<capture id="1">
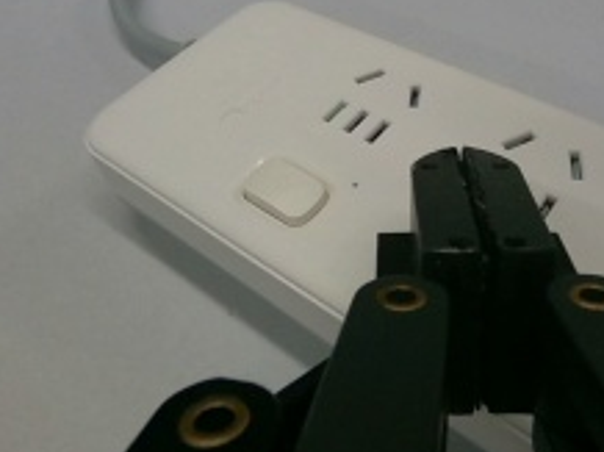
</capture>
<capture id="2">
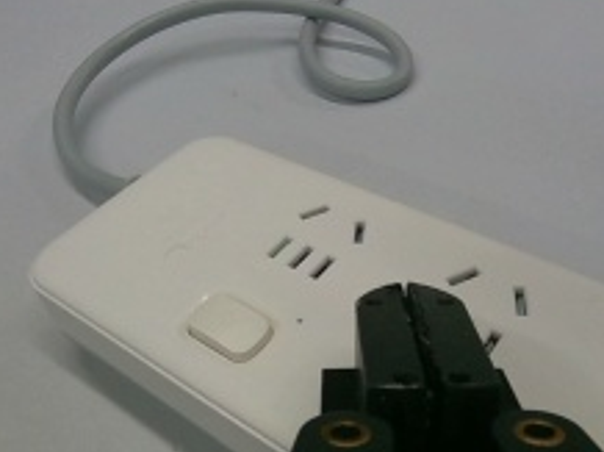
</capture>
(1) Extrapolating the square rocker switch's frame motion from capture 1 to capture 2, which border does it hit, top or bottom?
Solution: bottom
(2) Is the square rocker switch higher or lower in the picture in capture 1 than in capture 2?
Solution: higher
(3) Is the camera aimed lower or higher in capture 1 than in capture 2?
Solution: lower
